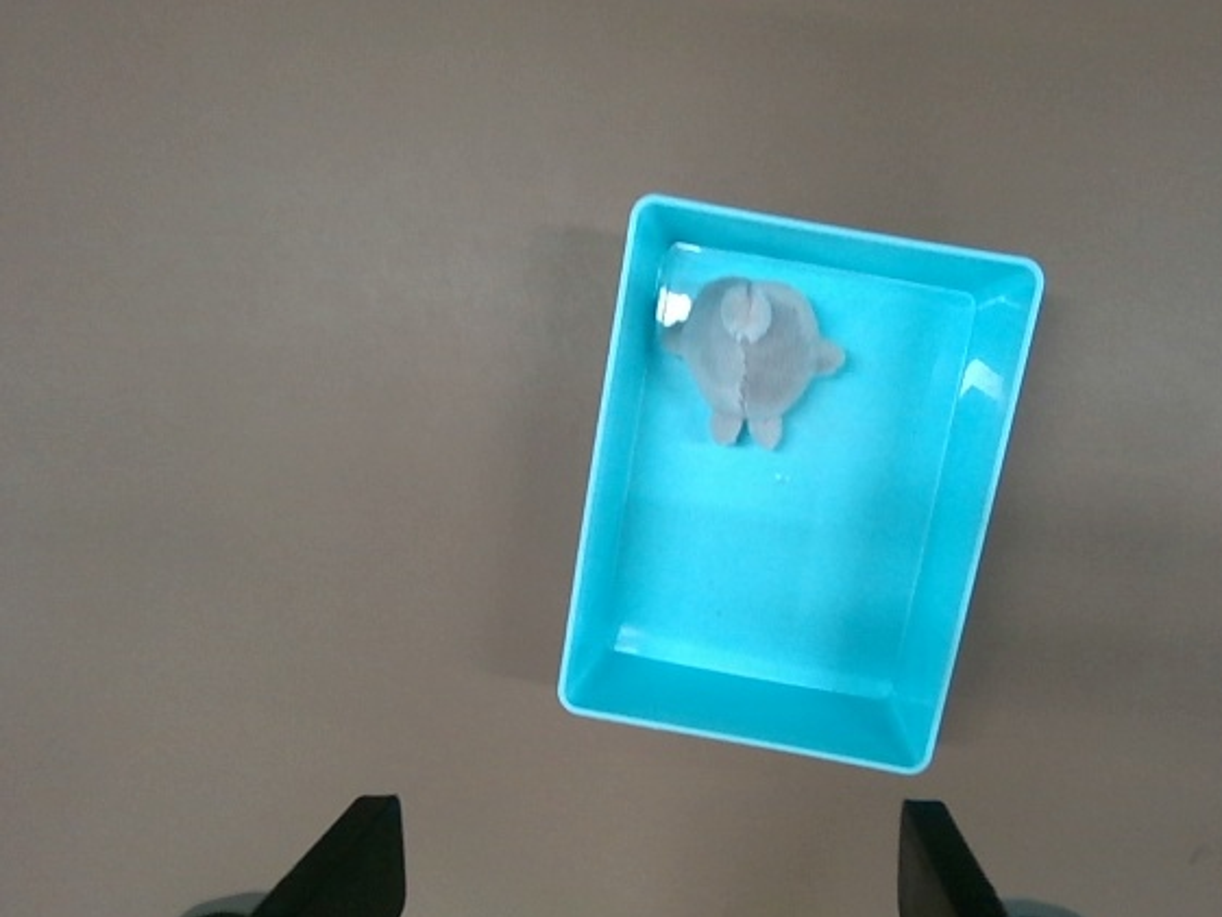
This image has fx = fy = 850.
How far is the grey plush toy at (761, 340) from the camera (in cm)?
54.3
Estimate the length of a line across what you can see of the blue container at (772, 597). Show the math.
Actual span ≈ 32.4 cm
Edges: (751, 743), (841, 228)
Span in pixels = √((841 − 751)² + (743 − 228)²) = 523 px
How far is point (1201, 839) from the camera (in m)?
0.644
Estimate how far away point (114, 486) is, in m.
0.635
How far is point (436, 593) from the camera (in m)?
0.639
